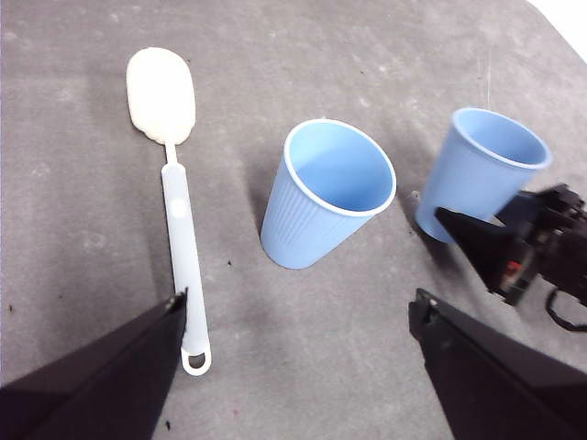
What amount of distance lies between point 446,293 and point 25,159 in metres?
0.374

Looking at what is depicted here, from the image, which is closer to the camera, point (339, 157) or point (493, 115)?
point (339, 157)

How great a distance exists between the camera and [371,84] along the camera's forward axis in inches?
21.29

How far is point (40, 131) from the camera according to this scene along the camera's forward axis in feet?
1.105

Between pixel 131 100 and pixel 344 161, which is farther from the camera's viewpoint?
pixel 131 100

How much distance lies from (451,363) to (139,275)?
0.250 metres

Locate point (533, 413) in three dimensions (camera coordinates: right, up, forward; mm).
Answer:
(43, -36, 77)

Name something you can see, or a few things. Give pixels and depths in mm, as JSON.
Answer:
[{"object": "held cup", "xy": [481, 170], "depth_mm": 326}, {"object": "brush", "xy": [177, 214], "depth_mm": 317}]

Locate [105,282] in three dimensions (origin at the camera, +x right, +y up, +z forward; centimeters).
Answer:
(-13.5, -4.3, 29.1)

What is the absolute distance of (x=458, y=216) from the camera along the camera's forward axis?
14.16 inches

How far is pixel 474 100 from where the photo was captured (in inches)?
24.02

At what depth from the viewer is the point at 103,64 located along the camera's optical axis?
1.308 ft

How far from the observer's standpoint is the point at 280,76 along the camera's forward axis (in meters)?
0.485

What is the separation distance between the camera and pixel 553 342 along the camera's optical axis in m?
0.410

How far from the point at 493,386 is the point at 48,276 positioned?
284mm

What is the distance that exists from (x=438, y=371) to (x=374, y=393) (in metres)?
0.225

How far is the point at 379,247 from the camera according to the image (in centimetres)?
39.7
